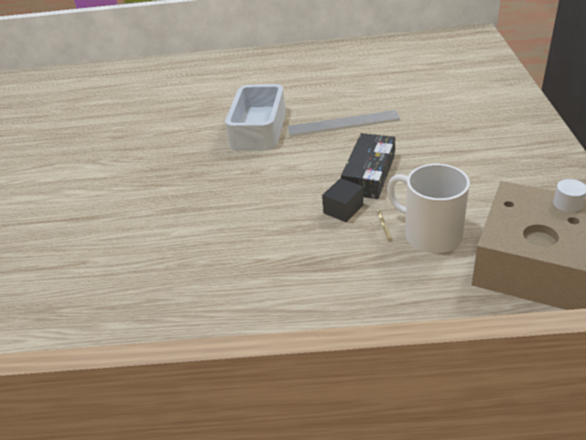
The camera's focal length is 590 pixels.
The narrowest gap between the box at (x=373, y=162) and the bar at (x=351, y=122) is 3 inches.
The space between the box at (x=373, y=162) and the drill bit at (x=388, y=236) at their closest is 1 inch.
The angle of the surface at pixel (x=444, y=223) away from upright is 0°.
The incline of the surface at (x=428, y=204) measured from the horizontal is 90°.
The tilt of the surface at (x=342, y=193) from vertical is 90°.
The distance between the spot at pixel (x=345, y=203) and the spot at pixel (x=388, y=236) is 3 inches.
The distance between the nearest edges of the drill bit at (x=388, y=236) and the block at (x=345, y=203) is 1 inch.
